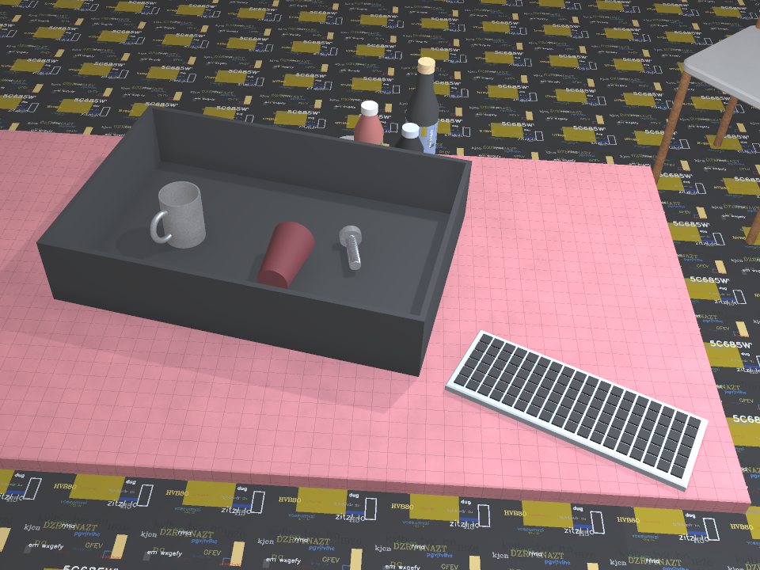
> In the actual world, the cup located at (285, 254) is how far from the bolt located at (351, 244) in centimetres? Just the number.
13
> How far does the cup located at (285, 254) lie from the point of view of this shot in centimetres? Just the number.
140
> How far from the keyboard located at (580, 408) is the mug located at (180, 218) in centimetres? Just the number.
71
